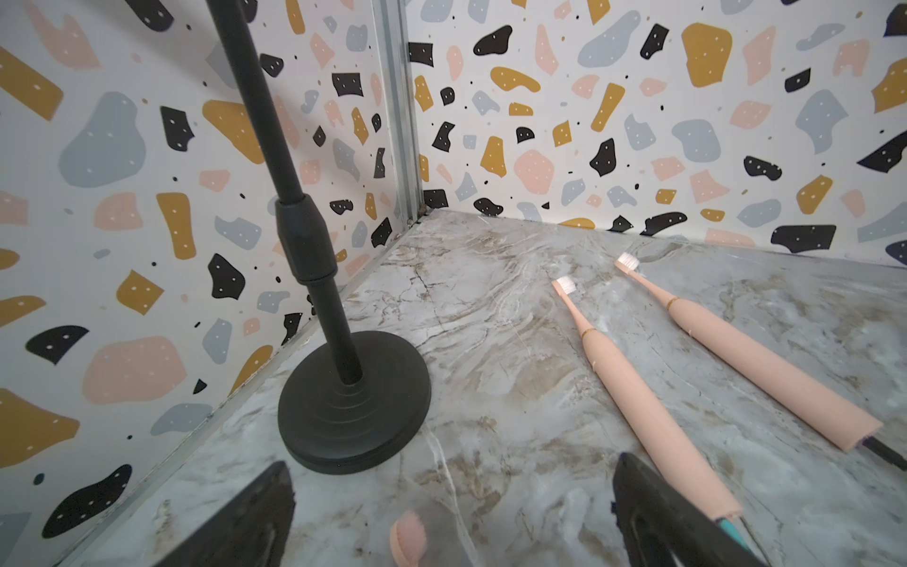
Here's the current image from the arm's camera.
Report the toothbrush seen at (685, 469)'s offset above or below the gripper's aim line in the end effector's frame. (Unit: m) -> down 0.075 m
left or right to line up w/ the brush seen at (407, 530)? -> left
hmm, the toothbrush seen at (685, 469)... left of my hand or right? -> right
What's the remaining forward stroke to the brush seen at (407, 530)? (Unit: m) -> 0.042 m
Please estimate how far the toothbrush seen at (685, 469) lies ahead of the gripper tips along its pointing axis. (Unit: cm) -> 5.6 cm
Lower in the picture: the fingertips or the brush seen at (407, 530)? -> the brush seen at (407, 530)
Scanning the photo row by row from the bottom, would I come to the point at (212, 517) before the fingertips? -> yes
